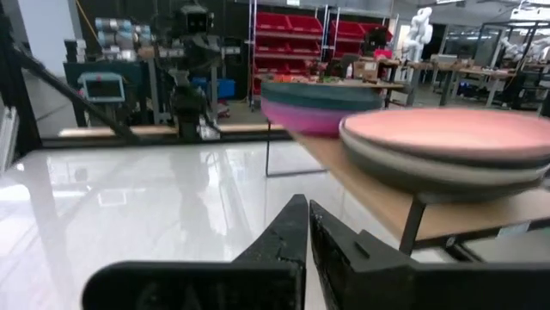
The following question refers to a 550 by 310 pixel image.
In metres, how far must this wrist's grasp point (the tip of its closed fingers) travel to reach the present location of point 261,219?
0.355

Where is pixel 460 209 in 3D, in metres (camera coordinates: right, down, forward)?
(0.150, 0.044, 0.223)

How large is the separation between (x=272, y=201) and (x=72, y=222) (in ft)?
1.030

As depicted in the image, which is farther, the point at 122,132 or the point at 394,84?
the point at 394,84

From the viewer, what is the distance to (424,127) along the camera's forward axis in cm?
31.7

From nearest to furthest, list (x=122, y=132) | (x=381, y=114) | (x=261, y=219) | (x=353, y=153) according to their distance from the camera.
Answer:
(x=353, y=153)
(x=381, y=114)
(x=261, y=219)
(x=122, y=132)

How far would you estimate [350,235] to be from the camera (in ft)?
0.234

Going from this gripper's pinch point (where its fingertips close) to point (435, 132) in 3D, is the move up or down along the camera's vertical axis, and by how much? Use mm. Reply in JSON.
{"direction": "up", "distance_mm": 45}

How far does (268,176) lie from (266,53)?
138.21 inches

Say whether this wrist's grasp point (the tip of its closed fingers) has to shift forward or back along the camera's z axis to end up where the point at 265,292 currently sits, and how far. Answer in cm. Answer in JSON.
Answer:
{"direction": "back", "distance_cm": 7.4}

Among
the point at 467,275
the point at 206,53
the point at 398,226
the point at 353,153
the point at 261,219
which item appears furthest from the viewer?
the point at 206,53

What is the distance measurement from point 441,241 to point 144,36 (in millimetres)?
3055

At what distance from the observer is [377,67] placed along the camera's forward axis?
352.0 cm

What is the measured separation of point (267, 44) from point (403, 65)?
182.2cm

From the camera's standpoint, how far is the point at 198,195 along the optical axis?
1.664 ft

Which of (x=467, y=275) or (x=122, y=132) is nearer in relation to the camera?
(x=467, y=275)

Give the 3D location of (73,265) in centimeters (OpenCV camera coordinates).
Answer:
(-25.0, 13.5, 33.8)

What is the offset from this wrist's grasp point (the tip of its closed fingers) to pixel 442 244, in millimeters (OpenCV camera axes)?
(108, 44, 86)

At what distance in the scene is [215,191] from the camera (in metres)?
0.524

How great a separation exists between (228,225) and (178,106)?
1.286 feet

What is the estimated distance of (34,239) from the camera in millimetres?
375

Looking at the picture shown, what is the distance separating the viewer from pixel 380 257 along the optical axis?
5.9cm

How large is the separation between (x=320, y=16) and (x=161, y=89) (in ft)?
8.991

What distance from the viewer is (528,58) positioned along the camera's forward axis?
479.4cm

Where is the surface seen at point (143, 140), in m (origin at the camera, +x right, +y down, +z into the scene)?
(-0.333, -0.039, 0.695)

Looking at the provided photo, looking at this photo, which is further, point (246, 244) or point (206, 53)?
point (206, 53)

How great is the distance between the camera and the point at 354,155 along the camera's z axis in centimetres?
27.9
